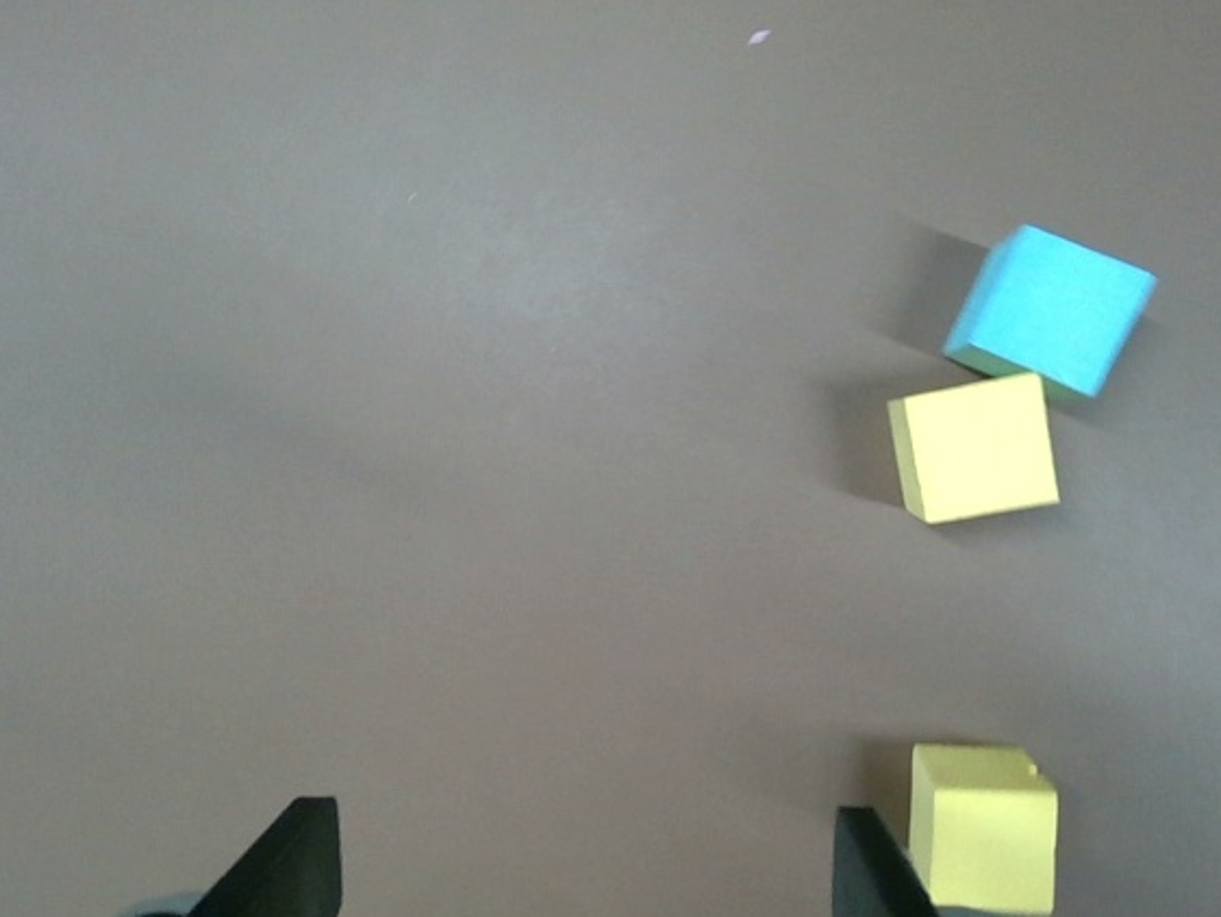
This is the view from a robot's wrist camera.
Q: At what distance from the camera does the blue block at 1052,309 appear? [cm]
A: 37.9 centimetres
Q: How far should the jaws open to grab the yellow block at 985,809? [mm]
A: 70 millimetres
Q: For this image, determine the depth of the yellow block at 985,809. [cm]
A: 41.1 centimetres
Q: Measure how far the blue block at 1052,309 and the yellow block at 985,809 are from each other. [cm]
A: 24.0 centimetres
